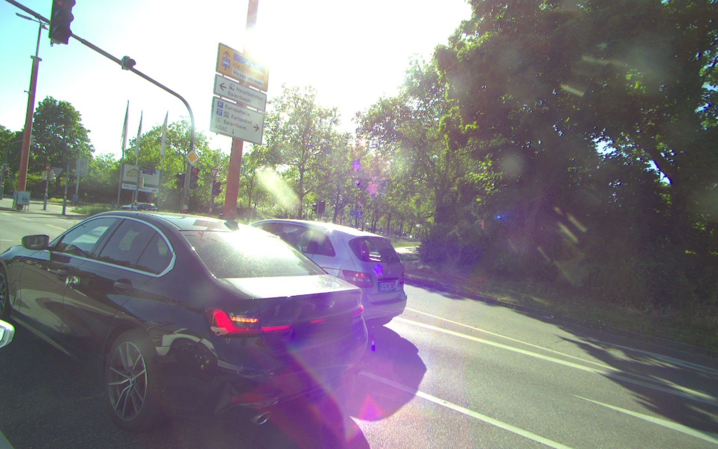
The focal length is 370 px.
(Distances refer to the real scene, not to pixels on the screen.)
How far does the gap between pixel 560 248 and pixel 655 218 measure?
3565mm

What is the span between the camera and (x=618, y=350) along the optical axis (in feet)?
23.4

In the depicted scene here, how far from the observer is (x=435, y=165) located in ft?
107

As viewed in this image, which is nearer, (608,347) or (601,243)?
(608,347)

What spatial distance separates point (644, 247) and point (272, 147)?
93.8 ft

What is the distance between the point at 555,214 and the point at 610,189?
2.45 m

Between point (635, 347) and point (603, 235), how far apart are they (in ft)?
20.0

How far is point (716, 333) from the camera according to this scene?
921cm

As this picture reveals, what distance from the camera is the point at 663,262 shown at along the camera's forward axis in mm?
11461

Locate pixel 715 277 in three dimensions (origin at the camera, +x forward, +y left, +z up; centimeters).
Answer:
(1063, -1024, -118)

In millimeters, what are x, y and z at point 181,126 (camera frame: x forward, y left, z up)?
(39377, 19090, 11065)

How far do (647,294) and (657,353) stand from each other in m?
3.93

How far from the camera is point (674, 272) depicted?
1095cm

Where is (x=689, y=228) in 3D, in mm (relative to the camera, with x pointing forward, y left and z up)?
(12846, -11451, 203)

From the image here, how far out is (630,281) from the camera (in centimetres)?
1107

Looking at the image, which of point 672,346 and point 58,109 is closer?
point 672,346

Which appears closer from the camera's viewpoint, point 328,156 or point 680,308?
point 680,308

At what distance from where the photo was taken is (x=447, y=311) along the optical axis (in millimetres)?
8719

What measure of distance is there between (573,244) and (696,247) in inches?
191

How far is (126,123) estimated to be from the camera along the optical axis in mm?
33138

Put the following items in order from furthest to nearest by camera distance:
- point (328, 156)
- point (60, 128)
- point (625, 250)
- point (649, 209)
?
point (60, 128) → point (328, 156) → point (649, 209) → point (625, 250)

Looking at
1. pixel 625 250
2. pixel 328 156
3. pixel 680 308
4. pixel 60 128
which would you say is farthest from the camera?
pixel 60 128

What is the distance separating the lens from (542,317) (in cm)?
984
